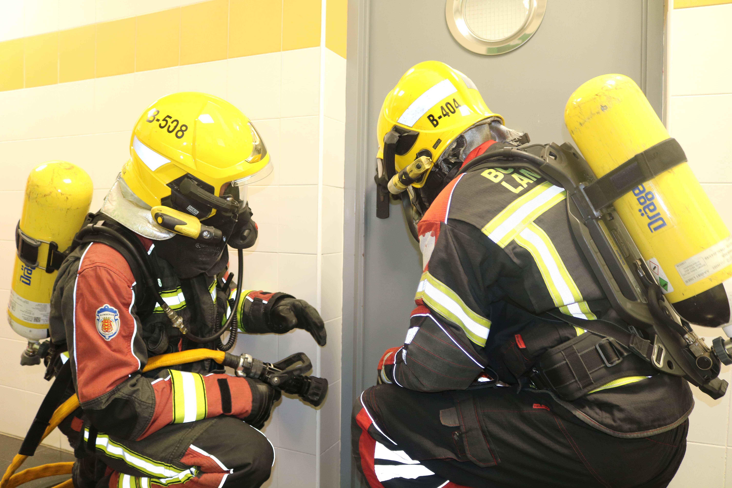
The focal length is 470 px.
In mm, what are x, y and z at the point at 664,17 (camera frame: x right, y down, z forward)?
(1162, -880, 1825)

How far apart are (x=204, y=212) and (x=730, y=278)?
1.44 metres

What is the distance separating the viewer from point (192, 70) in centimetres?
234

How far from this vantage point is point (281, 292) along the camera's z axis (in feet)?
6.64

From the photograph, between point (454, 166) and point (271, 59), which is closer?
point (454, 166)

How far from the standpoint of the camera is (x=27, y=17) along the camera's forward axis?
2.79 m

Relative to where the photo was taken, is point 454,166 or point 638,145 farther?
point 454,166

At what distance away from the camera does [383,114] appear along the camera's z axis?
5.68ft

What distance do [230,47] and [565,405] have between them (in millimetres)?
2077

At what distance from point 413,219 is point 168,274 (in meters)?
0.96

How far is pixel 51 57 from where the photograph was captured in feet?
8.91

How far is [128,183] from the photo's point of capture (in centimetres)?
155

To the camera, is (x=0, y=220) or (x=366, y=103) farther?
(x=0, y=220)

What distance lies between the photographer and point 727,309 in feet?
3.67

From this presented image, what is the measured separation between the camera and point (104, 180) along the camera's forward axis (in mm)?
2570

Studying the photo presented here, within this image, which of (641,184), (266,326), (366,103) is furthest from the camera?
(366,103)

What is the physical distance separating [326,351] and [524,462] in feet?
3.74

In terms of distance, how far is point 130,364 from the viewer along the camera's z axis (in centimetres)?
135

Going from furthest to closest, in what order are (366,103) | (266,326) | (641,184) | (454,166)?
(366,103) > (266,326) > (454,166) > (641,184)

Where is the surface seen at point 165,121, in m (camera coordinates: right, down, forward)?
(-0.64, -0.40, 1.51)

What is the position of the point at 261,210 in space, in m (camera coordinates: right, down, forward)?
(-0.50, -0.16, 2.24)

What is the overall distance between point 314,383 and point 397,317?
666 millimetres

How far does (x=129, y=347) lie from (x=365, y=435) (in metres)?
0.76
